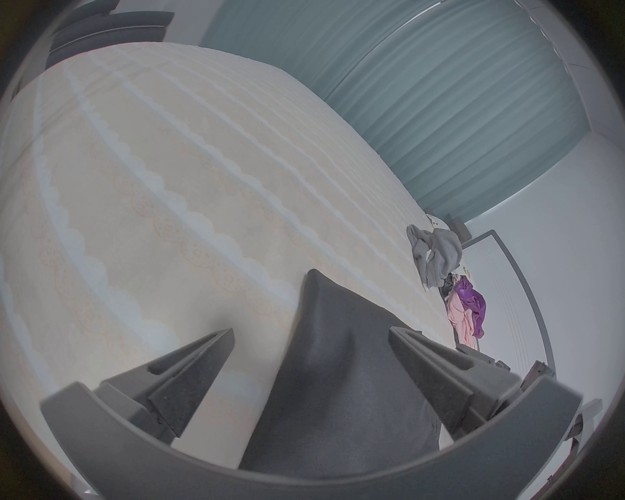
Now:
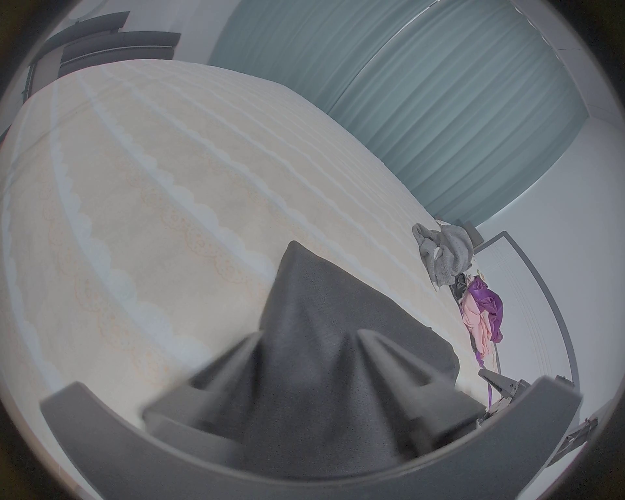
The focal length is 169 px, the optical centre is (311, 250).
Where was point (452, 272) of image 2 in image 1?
[441, 275]
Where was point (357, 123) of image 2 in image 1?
[355, 111]
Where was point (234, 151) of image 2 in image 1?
[243, 161]
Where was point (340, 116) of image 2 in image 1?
[338, 103]
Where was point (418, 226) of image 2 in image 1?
[412, 227]
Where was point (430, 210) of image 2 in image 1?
[422, 204]
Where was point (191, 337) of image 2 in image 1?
[237, 370]
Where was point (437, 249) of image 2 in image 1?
[429, 252]
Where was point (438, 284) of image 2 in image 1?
[428, 285]
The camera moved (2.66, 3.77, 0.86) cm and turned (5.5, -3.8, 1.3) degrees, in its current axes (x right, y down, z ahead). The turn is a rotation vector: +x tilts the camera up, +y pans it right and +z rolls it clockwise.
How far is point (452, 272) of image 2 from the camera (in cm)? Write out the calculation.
Match in image 1: (441, 275)
Lens distortion: too large to triangulate
Estimated depth: about 31.1 cm
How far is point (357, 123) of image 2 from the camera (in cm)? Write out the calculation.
Match in image 1: (355, 111)
Lens distortion: too large to triangulate
Estimated depth: about 115.6 cm
